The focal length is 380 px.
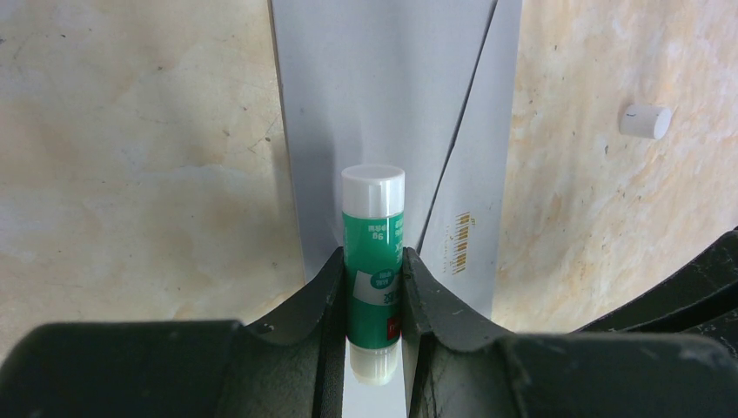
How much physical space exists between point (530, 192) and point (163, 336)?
21.0 centimetres

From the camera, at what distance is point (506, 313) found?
239 mm

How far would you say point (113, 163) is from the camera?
0.10 m

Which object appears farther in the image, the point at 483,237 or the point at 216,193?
the point at 483,237

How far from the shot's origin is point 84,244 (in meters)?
0.10

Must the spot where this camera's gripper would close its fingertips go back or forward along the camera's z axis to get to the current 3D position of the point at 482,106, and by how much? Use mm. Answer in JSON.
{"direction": "forward", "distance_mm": 22}

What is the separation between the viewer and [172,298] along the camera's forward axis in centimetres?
12.3

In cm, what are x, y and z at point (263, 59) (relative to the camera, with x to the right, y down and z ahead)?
(-3.4, -4.6, 11.5)

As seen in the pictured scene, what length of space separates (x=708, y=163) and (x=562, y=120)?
0.856ft

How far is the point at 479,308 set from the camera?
0.22 meters

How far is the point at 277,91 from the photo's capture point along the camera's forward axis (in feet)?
0.40

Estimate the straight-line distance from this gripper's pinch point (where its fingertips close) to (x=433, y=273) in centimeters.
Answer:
5.0

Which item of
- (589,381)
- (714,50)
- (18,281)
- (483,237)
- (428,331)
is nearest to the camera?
(589,381)

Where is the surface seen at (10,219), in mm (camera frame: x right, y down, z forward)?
(-93, 3, 95)

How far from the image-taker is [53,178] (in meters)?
0.10

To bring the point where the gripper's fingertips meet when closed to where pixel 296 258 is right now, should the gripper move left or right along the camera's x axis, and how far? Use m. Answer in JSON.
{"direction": "left", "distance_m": 0.030}

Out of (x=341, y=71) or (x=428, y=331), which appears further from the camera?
(x=341, y=71)

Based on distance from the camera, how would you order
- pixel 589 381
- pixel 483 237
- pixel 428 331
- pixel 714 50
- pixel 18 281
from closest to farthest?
pixel 589 381 → pixel 428 331 → pixel 18 281 → pixel 483 237 → pixel 714 50

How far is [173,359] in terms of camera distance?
3.2 cm

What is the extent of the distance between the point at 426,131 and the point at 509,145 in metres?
0.06

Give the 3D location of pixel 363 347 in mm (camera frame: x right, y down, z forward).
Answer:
(-4, 47, 128)

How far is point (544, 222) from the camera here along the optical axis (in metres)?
0.23

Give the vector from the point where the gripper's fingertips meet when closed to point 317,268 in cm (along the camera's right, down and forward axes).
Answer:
(-2.3, 0.4, 0.1)

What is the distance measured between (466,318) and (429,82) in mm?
102

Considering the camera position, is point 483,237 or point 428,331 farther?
point 483,237

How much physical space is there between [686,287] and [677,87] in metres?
0.19

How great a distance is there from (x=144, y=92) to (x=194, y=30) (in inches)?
0.87
